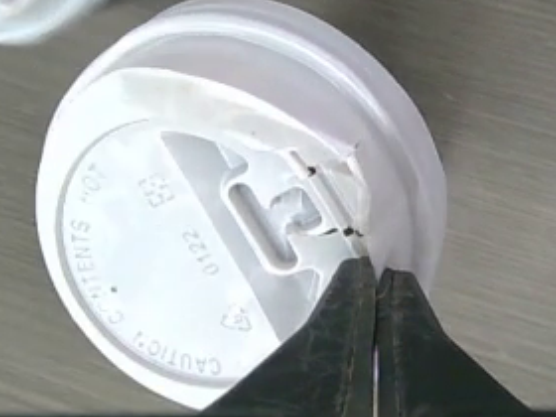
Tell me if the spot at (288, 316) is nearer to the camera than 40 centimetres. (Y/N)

Y

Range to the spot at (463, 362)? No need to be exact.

9 centimetres

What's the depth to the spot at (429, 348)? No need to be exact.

10 centimetres

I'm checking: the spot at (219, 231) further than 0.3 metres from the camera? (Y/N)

N

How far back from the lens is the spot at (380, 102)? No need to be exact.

14 centimetres

